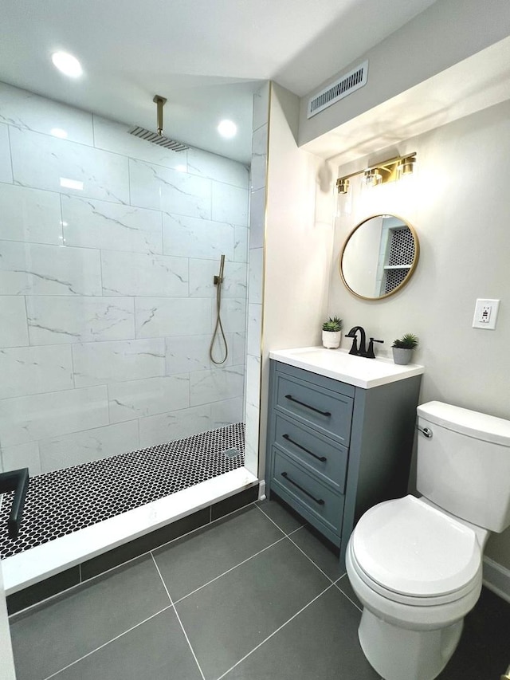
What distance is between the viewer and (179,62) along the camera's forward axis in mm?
1479

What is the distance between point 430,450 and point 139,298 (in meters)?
2.08

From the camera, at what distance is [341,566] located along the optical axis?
58.7 inches

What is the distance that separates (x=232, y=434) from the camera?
2740mm

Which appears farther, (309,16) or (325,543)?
(325,543)

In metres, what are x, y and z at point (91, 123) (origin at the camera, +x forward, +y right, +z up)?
(1.96, -1.07, 1.42)

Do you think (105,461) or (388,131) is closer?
(388,131)

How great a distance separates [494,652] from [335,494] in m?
0.76

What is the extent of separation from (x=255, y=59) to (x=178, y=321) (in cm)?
171

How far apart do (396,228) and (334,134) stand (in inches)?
24.1

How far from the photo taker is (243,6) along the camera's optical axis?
119cm

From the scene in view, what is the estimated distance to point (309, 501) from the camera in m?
1.65

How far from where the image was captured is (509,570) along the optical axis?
137cm

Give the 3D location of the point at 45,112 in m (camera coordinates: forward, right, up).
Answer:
(1.83, -1.28, 1.39)

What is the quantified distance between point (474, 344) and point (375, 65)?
1.36m

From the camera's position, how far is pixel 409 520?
4.01 feet

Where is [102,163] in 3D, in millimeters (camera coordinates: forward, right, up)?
(2025, -1033, 1192)

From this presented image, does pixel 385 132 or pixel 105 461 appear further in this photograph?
pixel 105 461

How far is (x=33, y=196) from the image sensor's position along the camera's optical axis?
1.84m

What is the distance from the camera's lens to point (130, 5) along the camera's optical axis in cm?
119

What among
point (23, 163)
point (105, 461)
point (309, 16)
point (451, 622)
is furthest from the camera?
point (105, 461)

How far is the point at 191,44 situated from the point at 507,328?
1.92m

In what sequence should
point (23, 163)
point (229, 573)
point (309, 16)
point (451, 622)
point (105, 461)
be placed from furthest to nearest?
point (105, 461)
point (23, 163)
point (229, 573)
point (309, 16)
point (451, 622)
